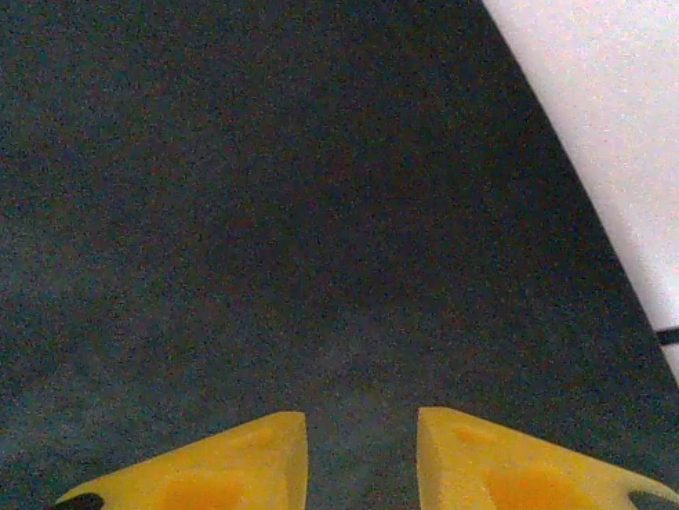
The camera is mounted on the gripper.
Which one is more distant from the lens: the spot at pixel (269, 498) or the spot at pixel (540, 256)?
[A] the spot at pixel (540, 256)
[B] the spot at pixel (269, 498)
[A]
Need depth of the spot at pixel (569, 401) from the camera.
[A] 8 inches
[B] 5 inches
[B]
Estimate the distance between the camera and the spot at pixel (613, 217). Measure in inches.
5 inches
Camera-to-spot at pixel (544, 50) range?
[A] 2 inches
[B] 10 inches
[C] 21 inches
[D] 5 inches
[D]
Let me know whether the spot at pixel (86, 166) is farther from the camera than 3 inches.
[A] No
[B] Yes
[B]
Can you tell if the spot at pixel (42, 225) is more than 3 inches away from the camera?
[A] Yes
[B] No
[A]
